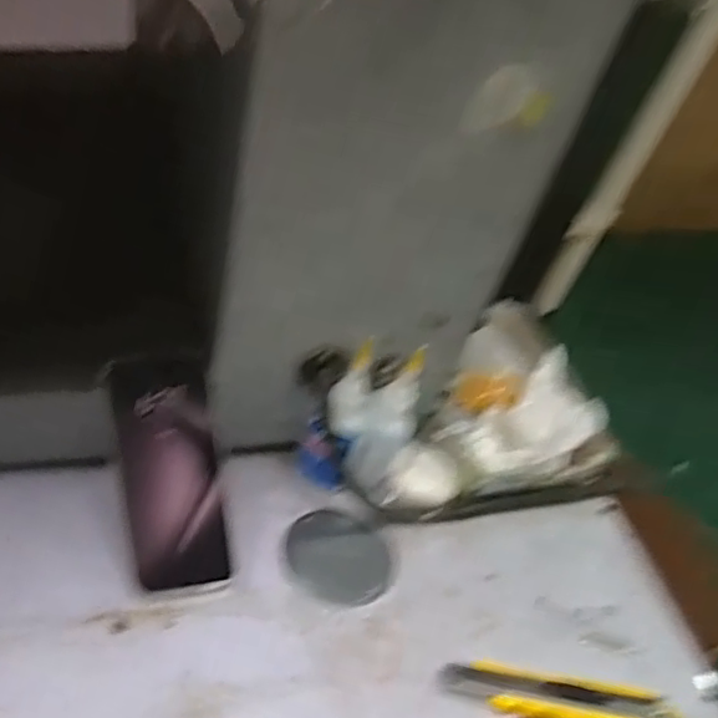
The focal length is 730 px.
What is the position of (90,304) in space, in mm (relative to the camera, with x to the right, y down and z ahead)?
(-283, -58, 766)

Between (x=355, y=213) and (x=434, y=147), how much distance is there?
0.052 m

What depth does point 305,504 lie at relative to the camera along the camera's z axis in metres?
0.573

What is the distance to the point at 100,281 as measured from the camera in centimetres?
77.2

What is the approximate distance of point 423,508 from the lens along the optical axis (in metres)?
0.587

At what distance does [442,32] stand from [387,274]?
5.59 inches

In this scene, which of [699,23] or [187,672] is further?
[699,23]

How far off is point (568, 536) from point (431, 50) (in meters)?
0.368

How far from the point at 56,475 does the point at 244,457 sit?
0.150 m

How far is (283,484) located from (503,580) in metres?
0.178

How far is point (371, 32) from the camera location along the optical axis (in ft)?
1.311

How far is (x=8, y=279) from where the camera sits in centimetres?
71.4

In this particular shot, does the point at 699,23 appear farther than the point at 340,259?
Yes

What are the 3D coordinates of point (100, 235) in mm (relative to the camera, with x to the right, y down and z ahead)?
(-269, -126, 769)

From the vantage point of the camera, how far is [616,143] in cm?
68.1

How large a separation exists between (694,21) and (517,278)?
0.667 ft

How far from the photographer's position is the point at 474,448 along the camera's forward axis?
586mm

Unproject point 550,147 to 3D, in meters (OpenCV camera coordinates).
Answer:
(0.094, -0.105, 0.480)

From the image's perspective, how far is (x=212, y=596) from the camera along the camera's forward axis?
49.2 cm

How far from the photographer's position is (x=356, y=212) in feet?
1.558
